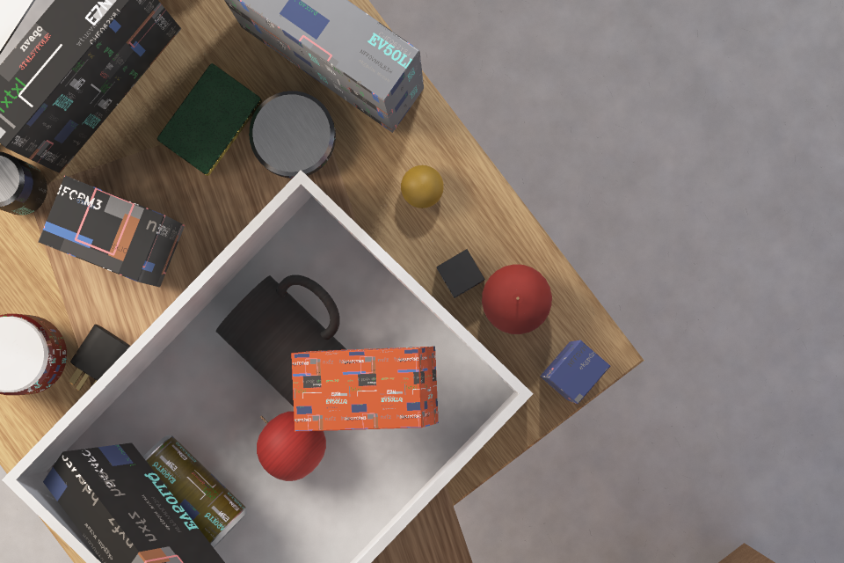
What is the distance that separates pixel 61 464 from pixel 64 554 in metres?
0.99

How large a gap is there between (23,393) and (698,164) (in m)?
1.21

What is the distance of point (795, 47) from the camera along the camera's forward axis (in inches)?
124.83

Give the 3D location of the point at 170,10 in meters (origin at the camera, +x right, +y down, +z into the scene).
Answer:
(-0.254, -0.273, 2.363)

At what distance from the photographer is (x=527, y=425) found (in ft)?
7.69

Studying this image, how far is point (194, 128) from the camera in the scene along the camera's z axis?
7.650ft

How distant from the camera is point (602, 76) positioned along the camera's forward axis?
3173 mm

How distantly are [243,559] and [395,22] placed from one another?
1057 mm

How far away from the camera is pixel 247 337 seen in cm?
227.6

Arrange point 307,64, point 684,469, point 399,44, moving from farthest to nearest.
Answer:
point 684,469, point 307,64, point 399,44

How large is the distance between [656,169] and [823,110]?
0.785 ft

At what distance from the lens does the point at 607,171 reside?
10.396 feet

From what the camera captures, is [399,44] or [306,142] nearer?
[399,44]

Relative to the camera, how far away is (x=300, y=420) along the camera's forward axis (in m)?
2.19

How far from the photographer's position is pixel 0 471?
10.388ft

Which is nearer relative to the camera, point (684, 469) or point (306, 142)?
point (306, 142)

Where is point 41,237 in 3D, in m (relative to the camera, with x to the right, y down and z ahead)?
(-0.355, -0.041, 2.188)
